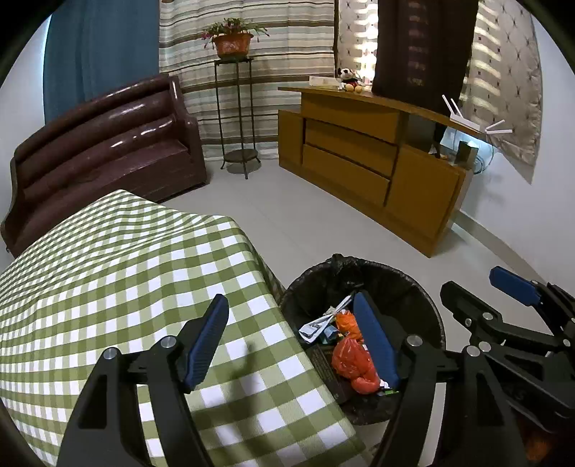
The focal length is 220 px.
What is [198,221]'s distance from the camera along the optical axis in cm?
27.2

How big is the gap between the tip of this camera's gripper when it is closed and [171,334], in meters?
0.099

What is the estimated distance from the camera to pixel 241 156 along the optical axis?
1.631m

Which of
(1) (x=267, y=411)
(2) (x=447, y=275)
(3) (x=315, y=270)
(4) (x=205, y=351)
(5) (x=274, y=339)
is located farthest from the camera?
(2) (x=447, y=275)

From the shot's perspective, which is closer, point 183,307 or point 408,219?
point 183,307

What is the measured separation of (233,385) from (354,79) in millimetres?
1636

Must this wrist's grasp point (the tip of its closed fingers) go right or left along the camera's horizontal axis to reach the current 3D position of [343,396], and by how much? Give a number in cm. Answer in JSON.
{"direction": "right", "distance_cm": 6.7}

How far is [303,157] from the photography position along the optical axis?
147.6 centimetres

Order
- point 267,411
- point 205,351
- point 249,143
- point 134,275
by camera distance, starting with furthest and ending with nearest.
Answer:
point 249,143
point 134,275
point 267,411
point 205,351

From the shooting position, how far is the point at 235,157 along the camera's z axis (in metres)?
1.637

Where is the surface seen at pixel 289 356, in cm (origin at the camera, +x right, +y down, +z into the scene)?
(-0.1, 8.0, 13.8)

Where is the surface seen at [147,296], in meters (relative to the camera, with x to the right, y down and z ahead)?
(-0.132, 0.051, 0.168)

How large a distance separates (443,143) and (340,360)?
57.59 inches

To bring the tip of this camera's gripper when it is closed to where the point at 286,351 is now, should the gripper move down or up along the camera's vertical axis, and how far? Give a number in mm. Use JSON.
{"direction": "down", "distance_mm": 42}

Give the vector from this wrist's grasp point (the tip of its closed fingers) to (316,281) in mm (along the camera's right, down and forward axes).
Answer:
(36, 22, 174)

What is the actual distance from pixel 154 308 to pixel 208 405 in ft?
0.318

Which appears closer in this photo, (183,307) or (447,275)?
(183,307)

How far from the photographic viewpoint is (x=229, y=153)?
1.694m

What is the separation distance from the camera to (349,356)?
23.2cm

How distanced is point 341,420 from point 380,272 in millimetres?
238

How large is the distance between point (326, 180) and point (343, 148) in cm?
29.5

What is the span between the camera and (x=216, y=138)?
5.756ft

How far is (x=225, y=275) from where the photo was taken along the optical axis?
0.192 meters

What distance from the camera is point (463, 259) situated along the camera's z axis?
3.227 feet

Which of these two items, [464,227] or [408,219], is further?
[464,227]

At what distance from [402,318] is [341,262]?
0.129 m

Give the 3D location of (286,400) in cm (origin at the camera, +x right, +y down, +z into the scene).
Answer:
(-0.3, 10.2, 11.4)
